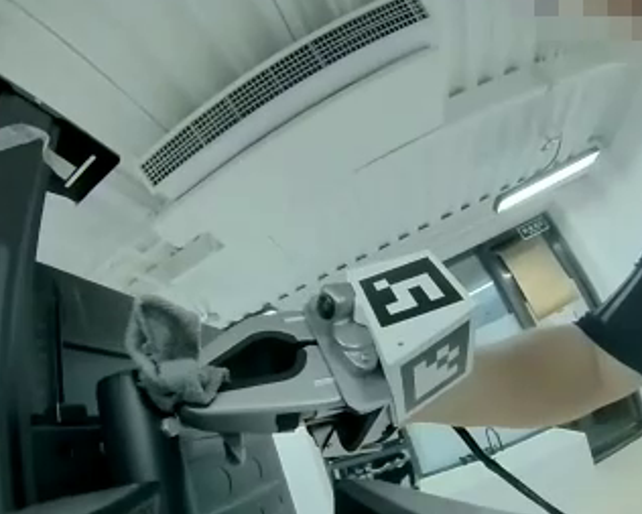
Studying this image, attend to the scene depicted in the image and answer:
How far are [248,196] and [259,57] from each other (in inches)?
26.75

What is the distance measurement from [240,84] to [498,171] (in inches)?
110.34

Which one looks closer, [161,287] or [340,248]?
[161,287]

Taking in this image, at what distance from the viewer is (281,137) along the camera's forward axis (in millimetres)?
1432

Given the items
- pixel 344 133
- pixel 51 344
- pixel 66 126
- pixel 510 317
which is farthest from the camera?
pixel 510 317

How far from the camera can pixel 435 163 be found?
103.63 inches

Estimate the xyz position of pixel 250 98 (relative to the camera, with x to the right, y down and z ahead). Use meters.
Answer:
(-0.261, -0.666, 1.243)

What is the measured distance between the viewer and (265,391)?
17.3 centimetres

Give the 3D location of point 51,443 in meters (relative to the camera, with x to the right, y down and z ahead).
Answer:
(-0.155, 0.103, 0.112)

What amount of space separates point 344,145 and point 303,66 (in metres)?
0.489

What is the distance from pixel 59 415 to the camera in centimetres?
13.3

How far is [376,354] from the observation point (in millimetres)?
187

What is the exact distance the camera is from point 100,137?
49.91 inches

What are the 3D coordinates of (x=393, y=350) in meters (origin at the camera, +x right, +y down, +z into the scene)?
(0.041, 0.049, 0.164)

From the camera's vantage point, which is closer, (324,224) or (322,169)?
(322,169)

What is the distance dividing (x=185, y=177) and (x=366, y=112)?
35.72 inches

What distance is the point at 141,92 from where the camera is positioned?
1.224m

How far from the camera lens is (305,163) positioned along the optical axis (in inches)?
64.18

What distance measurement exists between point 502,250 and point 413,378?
4.121 m

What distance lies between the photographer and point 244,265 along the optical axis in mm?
2741

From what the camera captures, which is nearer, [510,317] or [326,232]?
[326,232]

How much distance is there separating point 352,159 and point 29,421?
70.39 inches

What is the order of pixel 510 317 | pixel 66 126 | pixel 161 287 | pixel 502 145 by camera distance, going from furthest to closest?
pixel 510 317
pixel 502 145
pixel 161 287
pixel 66 126
